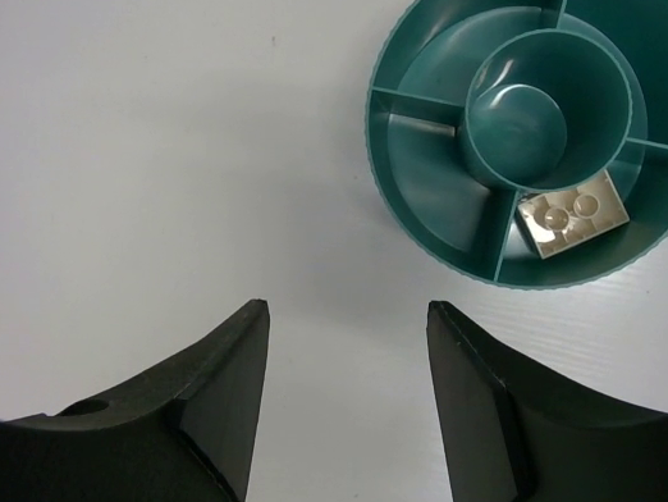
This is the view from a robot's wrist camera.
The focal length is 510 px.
Q: How much distance separates the camera from the spot at (32,400)?
A: 15.5 inches.
Q: The spot at (257,351) vs the spot at (630,252): is the first one nearer the camera?
A: Yes.
Q: Camera distance of the spot at (255,183)?
A: 13.3 inches.
Q: Where along the depth axis is the spot at (36,474), counting from the camera?
A: 1.8 inches.
Q: distance the spot at (630,252) and the spot at (554,136)
A: 3.4 inches.
Q: Pick the nearer of the spot at (397,277) and the spot at (554,136).
A: The spot at (554,136).
